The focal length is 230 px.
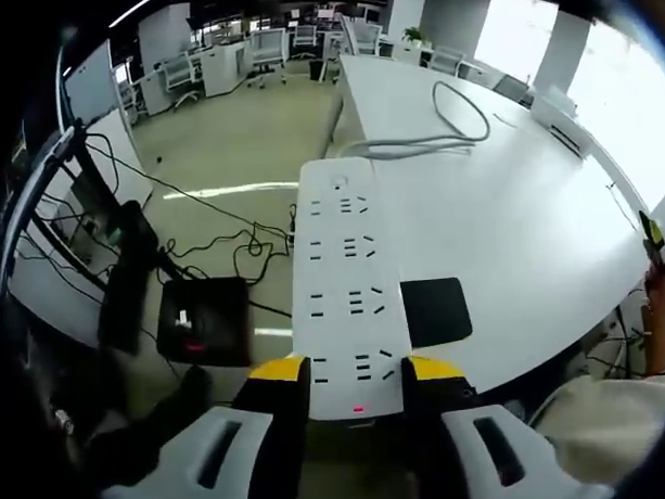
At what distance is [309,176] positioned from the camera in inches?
8.38

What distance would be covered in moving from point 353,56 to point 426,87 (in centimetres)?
46.8

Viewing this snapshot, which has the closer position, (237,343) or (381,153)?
(381,153)

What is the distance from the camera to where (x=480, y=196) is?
22.8cm

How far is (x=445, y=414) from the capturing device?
0.056 m

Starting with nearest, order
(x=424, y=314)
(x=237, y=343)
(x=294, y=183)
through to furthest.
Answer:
(x=424, y=314)
(x=237, y=343)
(x=294, y=183)

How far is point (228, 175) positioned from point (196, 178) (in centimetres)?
26.4

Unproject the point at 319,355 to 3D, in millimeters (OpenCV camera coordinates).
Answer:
(-9, 63, 125)

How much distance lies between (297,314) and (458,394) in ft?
0.341

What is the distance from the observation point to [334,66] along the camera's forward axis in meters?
2.736

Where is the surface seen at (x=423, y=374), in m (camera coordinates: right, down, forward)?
(0.040, 0.057, 0.085)

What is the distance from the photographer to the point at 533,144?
15.75 inches

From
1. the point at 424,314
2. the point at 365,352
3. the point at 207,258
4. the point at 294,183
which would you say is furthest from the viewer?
the point at 294,183

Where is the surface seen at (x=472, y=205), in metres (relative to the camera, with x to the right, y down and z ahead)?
(0.156, -0.050, 0.218)

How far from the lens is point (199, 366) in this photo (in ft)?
2.455

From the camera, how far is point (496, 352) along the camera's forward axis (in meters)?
0.131

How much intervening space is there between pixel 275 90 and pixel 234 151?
1.578 meters

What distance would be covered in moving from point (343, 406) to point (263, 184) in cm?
136.2

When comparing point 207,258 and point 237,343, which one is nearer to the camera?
point 237,343

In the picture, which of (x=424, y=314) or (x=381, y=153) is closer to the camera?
(x=424, y=314)

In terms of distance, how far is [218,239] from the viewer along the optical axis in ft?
3.551

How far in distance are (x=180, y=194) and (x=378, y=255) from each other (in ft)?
5.210

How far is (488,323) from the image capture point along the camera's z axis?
145 millimetres
